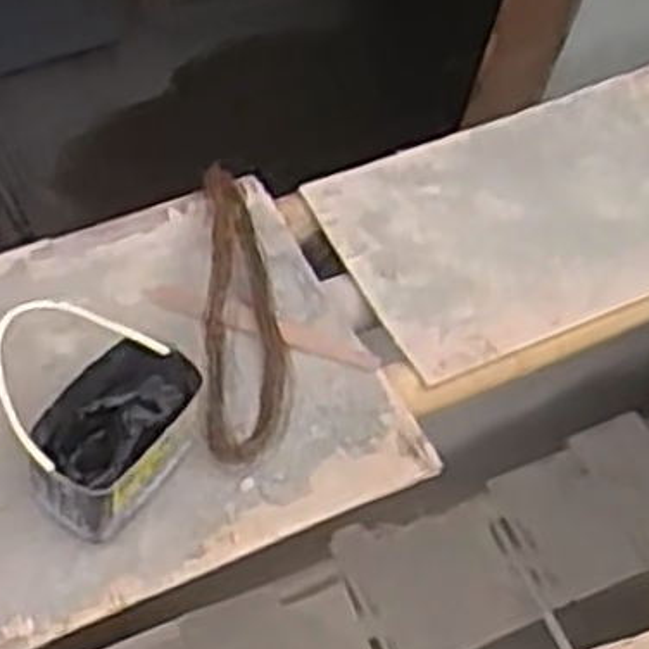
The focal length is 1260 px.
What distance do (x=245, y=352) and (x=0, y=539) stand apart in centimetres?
35.4

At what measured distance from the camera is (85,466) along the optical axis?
1.31 metres

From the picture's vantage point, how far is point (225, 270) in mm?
1520

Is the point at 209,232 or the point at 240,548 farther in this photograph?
the point at 209,232

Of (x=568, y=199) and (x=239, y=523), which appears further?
(x=568, y=199)

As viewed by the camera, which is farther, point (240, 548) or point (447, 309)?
point (447, 309)

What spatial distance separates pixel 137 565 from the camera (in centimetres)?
132.7

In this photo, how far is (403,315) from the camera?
5.157ft

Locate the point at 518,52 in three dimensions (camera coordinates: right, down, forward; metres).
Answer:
(0.338, -0.476, 2.229)

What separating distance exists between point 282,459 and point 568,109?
67.3 centimetres

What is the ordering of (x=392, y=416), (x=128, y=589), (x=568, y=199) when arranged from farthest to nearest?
1. (x=568, y=199)
2. (x=392, y=416)
3. (x=128, y=589)

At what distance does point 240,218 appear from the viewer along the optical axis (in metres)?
1.55

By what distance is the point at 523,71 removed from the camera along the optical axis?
225.1cm

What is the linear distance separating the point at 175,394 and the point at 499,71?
1.18 metres

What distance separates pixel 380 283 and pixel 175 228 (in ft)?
0.88

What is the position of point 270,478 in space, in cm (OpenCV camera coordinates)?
(-6.0, 17.1, 139.0)

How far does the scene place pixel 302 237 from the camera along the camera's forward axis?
162.7 cm

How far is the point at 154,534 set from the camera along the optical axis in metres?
1.35

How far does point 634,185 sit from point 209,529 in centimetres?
72.5

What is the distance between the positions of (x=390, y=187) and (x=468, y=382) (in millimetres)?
289

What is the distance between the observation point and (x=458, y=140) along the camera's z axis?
5.602 feet

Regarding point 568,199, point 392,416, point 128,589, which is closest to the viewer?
point 128,589

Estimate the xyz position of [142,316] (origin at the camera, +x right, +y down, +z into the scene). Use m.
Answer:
(-0.217, -0.009, 1.484)
